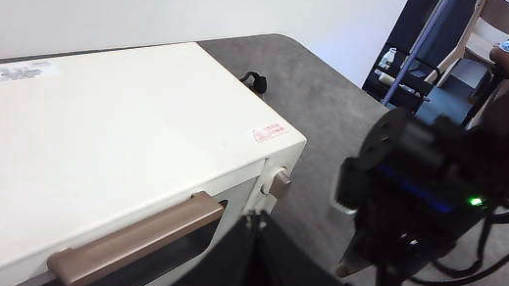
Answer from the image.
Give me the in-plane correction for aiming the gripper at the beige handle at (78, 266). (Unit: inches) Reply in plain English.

Adjust 4.6 inches to the left and 4.4 inches down.

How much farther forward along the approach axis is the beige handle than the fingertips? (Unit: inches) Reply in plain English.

Approximately 5.4 inches.

